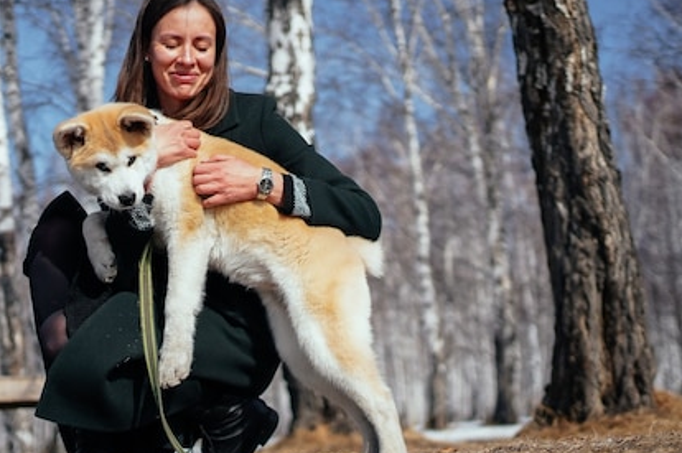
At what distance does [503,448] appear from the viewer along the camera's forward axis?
3.87m

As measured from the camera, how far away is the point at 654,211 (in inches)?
1130

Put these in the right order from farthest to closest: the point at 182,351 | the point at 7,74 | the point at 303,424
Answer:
1. the point at 7,74
2. the point at 303,424
3. the point at 182,351

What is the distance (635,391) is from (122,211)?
3.62m

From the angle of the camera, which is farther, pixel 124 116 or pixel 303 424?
pixel 303 424

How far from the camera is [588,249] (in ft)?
18.9

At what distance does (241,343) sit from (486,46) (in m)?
17.0

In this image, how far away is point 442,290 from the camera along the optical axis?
2833 centimetres

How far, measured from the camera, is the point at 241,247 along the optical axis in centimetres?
343

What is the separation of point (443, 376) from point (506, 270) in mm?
2424

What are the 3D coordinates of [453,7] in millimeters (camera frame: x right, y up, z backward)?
(2480, 4829, -19319)

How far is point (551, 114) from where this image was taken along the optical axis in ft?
19.5

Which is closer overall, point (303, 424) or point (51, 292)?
point (51, 292)

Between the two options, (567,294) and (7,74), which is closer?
(567,294)

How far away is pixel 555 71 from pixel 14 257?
7.92 meters

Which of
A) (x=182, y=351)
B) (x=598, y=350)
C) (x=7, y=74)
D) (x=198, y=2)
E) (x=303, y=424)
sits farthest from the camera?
(x=7, y=74)

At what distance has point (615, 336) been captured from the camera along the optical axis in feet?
18.6

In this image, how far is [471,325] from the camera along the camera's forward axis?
34.6 metres

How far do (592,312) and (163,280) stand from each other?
125 inches

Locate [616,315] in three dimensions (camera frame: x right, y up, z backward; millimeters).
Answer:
(1784, -577, -5694)

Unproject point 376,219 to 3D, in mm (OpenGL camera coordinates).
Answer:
(150, 28, -3722)

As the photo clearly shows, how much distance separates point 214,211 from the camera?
11.4 ft

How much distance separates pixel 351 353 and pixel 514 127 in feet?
73.0
